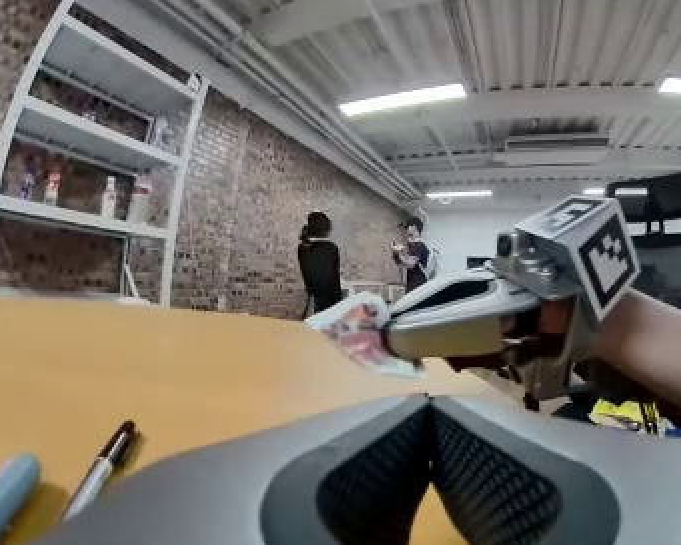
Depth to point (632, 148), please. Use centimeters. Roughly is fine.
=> The camera is 285 cm from point (632, 148).
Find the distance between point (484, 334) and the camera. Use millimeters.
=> Roughly 168 mm.
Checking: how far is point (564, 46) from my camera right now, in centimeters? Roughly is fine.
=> Estimated at 168 cm.
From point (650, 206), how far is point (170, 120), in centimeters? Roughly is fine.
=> About 283 cm.
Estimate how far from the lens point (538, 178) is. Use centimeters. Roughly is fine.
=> The camera is 398 cm from point (538, 178).
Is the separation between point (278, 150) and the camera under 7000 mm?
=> yep
